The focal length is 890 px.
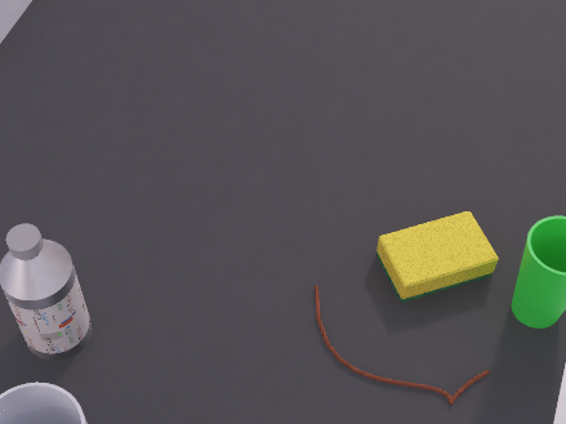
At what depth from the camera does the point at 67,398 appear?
732mm

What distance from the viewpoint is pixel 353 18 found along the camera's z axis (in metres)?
1.185

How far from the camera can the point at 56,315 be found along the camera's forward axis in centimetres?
81.0

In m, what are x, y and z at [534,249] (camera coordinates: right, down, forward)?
(0.239, 0.037, 0.877)

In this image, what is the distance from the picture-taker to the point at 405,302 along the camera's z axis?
92.1 cm

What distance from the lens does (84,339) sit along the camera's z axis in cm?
87.4

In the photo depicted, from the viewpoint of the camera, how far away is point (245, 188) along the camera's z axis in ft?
3.312

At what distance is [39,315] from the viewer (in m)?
0.801

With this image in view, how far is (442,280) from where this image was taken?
2.989ft

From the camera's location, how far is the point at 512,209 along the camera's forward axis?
996 millimetres
